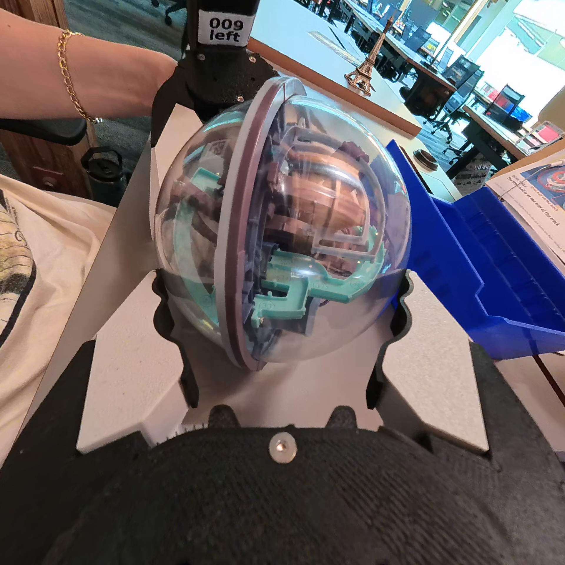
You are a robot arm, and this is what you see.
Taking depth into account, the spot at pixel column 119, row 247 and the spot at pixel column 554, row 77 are 657.9 centimeters apart.
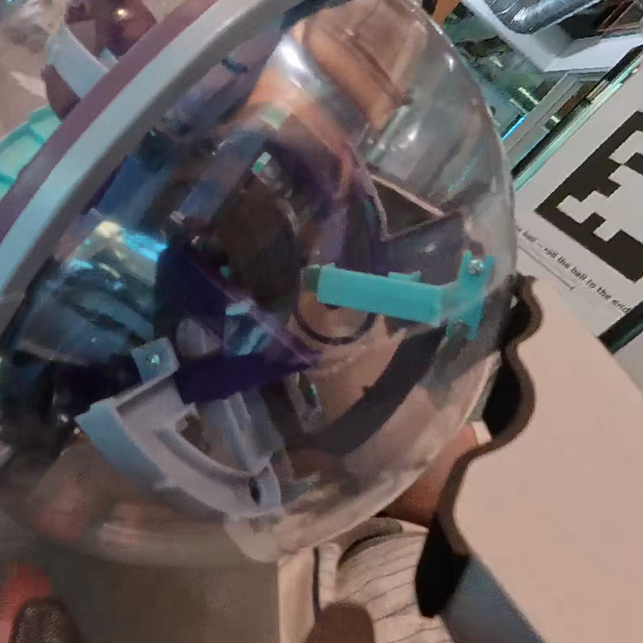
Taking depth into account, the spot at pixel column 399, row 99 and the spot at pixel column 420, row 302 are 3.9 centimeters apart.
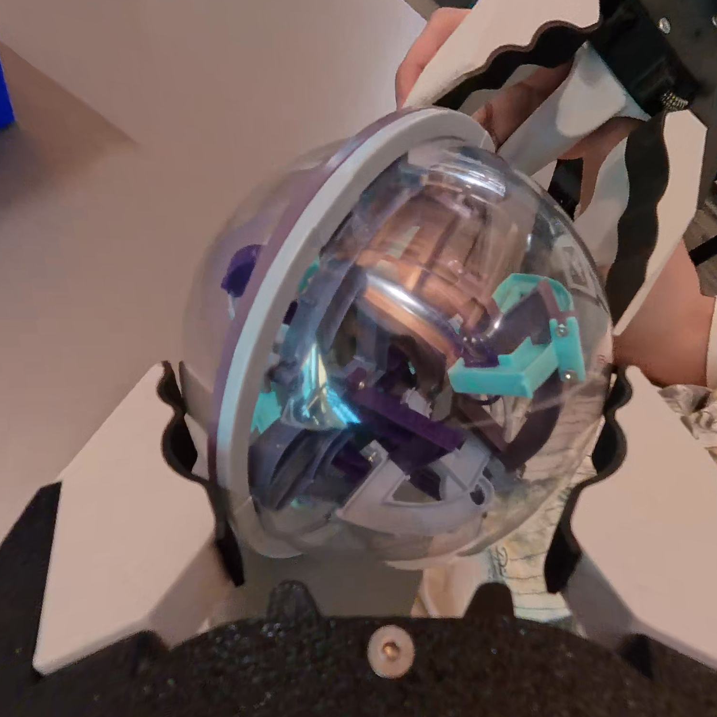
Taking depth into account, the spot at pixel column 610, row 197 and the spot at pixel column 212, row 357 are 17.8 centimeters apart.
